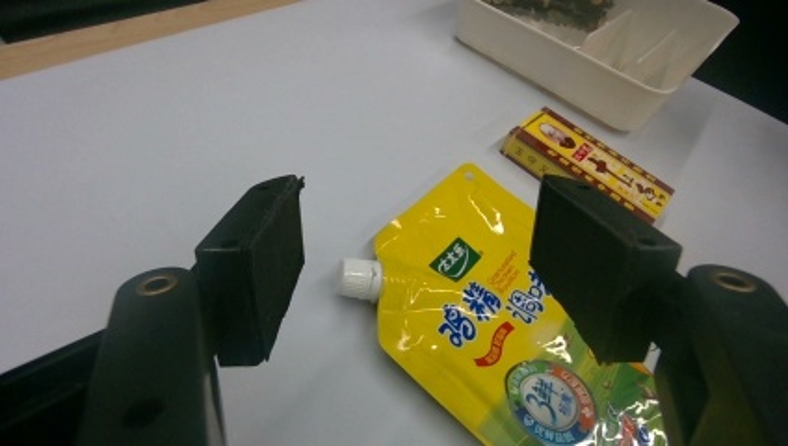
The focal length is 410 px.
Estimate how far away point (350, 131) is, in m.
0.310
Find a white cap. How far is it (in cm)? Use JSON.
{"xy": [363, 272], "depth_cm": 20.5}
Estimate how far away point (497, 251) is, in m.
0.253
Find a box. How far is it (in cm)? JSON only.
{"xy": [551, 147], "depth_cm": 30.8}
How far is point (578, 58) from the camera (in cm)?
35.7
